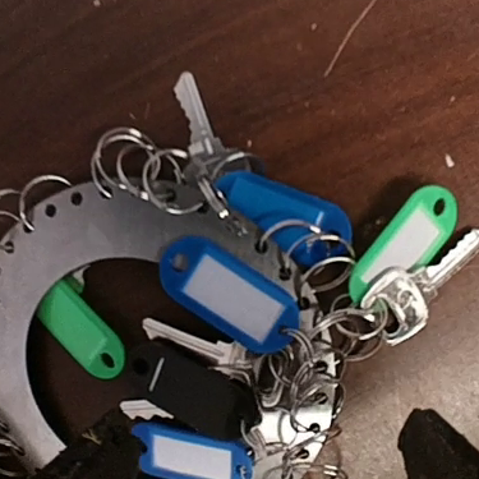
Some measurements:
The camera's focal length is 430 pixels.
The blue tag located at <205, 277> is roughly 2 centimeters across.
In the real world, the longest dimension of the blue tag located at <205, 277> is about 4 centimeters.
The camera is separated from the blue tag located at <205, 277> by 13 centimeters.
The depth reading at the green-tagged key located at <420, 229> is 13 centimeters.
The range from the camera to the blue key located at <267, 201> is 14 centimeters.
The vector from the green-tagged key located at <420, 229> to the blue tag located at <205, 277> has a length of 7 centimeters.
